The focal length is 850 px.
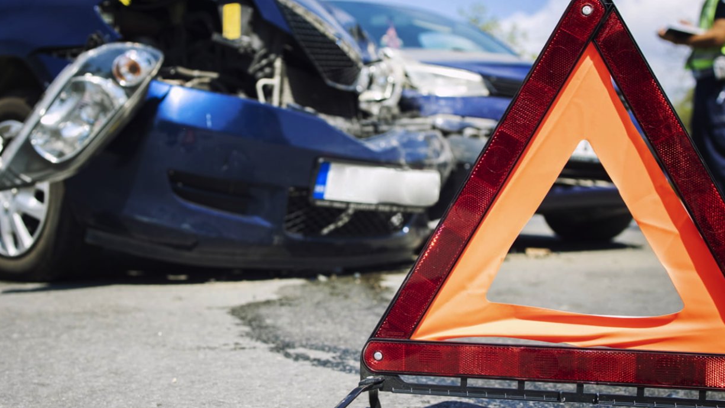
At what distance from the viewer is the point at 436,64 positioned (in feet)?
17.0

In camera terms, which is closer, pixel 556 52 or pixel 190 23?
pixel 556 52

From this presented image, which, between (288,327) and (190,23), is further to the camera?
(190,23)

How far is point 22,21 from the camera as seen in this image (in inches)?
151

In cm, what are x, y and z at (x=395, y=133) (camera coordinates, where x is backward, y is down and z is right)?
(-415, -34, 16)

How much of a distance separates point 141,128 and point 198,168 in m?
0.28

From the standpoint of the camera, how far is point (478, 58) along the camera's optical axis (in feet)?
18.3

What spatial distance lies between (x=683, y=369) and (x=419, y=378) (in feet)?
2.93

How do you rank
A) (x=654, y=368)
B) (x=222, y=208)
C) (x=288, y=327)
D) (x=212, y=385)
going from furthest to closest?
(x=222, y=208) → (x=288, y=327) → (x=212, y=385) → (x=654, y=368)

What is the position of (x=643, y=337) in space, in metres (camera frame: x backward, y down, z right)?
(-1.82, 0.28, 0.60)

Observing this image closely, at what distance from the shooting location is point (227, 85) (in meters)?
4.06

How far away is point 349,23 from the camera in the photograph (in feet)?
15.5

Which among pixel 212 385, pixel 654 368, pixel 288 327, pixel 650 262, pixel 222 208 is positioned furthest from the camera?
pixel 650 262

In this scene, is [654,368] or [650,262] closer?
[654,368]

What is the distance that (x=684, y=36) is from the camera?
5166mm

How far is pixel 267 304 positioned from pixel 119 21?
1527 millimetres

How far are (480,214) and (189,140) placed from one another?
1952 millimetres

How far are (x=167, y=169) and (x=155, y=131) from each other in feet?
0.54

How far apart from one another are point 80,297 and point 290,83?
142cm

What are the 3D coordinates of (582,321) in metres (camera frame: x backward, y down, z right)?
(-1.87, 0.26, 0.48)

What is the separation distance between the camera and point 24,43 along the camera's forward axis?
3814mm

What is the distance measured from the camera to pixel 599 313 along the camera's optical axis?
3.47 meters

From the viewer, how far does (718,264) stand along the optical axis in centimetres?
179
